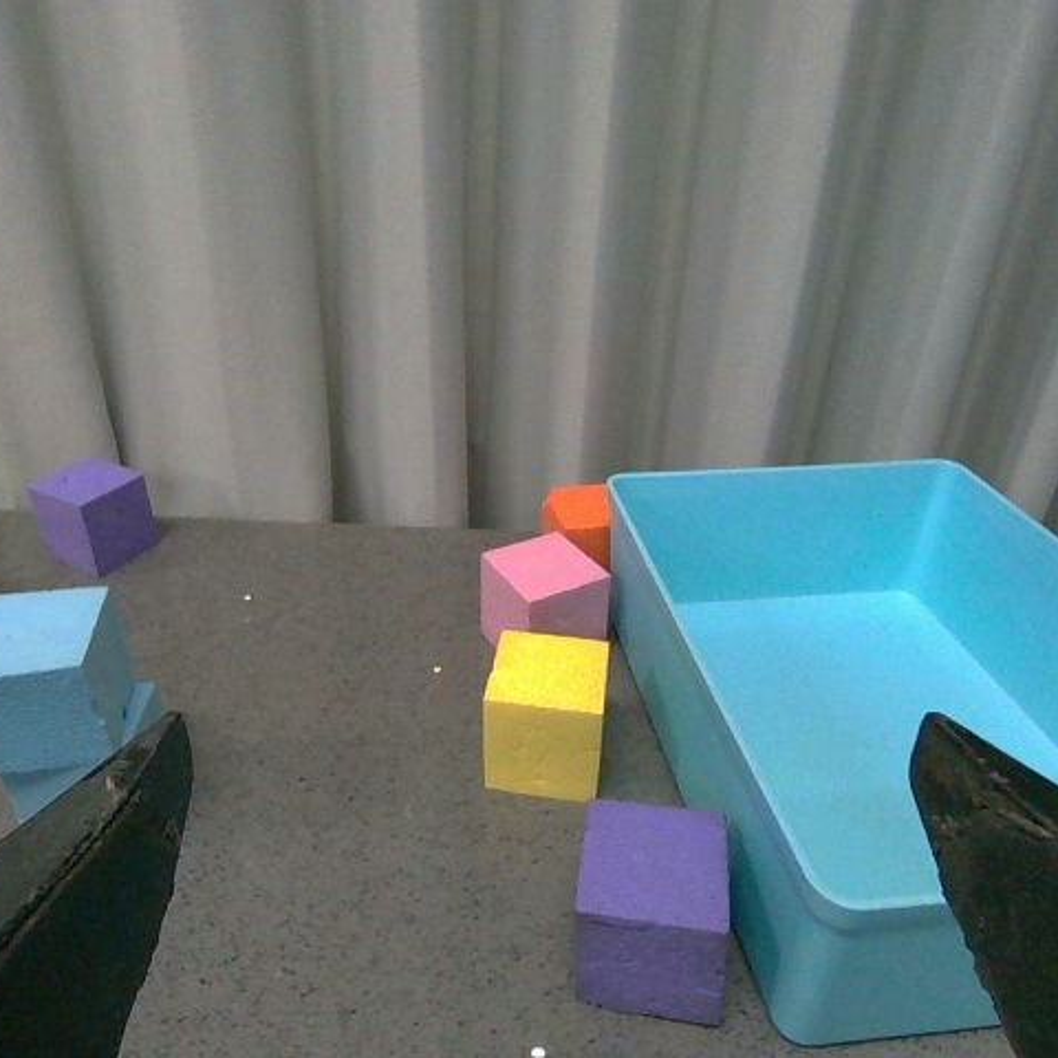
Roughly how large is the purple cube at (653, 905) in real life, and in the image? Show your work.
Physical size ~ 8.2 cm
Endpoints: (644, 1013), (662, 807)
Apparent size = sqrt((662 - 644)**2 + (1013 - 807)**2) = 207 px
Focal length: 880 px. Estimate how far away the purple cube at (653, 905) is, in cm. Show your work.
Distance from the camera = focal length * physical size / apparent size = 880 * 8.2 / 207 = 34.9 cm
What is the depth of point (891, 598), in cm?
61.5
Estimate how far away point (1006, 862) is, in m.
0.084
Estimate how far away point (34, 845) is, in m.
0.075
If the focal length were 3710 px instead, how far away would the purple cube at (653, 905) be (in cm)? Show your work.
Distance from the camera = focal length * physical size / apparent size = 3710 * 8.2 / 207 = 147.0 cm
